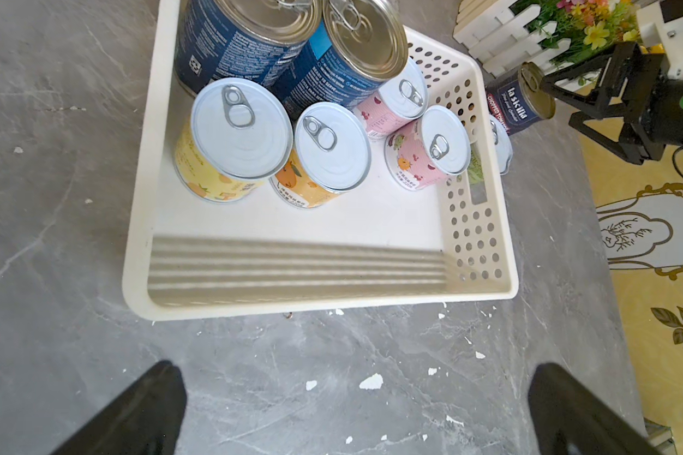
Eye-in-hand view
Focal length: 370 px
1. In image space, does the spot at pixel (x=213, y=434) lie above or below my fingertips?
Below
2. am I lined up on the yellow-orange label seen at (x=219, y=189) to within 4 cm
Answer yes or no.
No
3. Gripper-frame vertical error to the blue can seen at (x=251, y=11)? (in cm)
Up 7.0 cm
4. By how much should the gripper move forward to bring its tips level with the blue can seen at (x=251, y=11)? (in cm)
Around 19.7 cm
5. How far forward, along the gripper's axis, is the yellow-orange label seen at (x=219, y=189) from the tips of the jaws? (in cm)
Around 17.6 cm
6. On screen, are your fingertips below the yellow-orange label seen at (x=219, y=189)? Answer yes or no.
Yes
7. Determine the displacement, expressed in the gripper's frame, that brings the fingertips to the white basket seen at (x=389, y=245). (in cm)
Right 4.3 cm / down 15.2 cm / forward 25.7 cm
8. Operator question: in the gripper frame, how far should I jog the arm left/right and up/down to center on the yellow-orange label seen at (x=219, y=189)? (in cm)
Left 9.8 cm / down 4.3 cm
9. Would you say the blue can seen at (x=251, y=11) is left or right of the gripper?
Left
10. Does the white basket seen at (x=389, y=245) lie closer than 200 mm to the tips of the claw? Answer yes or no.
No
